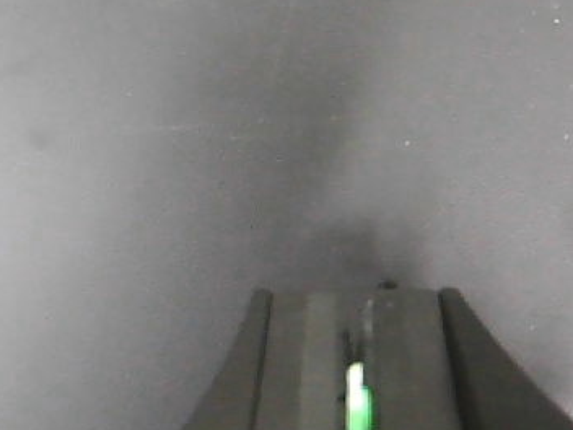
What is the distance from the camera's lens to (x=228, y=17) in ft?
0.504

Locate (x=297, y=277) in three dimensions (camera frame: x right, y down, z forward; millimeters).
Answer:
(2, 12, 153)

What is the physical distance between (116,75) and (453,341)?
0.274ft

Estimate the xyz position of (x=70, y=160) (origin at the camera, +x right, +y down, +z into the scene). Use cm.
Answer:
(-3.8, -1.0, 14.7)

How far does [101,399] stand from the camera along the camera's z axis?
144 mm

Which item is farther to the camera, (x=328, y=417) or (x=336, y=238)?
(x=336, y=238)

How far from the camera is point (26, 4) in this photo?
0.149 metres

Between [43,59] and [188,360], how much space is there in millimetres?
60

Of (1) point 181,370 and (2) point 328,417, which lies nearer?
(2) point 328,417

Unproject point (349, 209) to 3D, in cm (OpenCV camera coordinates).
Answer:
(1.2, -0.1, 15.2)

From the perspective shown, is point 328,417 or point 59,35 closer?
point 328,417

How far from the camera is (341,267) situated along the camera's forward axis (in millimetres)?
156

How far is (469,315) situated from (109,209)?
7.1 centimetres

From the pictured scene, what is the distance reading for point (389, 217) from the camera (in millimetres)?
155

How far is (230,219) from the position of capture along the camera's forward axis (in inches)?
5.74

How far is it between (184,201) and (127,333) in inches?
0.97

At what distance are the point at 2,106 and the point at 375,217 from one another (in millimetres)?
70

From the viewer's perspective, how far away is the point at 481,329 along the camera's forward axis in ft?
0.333

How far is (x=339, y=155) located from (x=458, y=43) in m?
0.035

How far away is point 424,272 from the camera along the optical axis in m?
0.166

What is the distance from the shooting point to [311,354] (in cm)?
10.2
